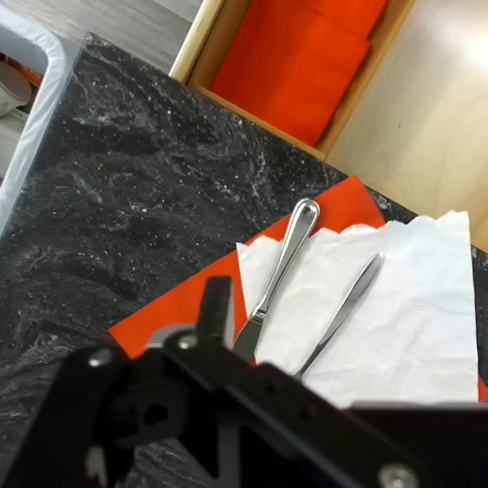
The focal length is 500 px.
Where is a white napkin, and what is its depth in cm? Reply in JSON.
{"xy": [397, 356], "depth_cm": 44.1}
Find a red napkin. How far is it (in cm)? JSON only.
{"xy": [349, 209], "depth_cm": 40.9}
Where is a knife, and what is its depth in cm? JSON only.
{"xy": [307, 209], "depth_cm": 40.9}
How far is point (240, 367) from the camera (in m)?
0.099
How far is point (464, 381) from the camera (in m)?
0.445
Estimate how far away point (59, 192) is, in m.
0.407
